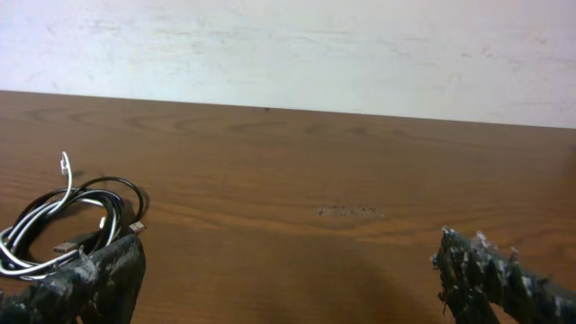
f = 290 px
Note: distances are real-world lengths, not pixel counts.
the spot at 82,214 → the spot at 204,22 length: 38.8 centimeters
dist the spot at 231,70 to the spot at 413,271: 47.4 centimeters
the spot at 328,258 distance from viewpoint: 29.5 centimeters
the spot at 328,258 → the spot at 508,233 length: 21.7 centimeters
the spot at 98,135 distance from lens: 48.9 centimeters
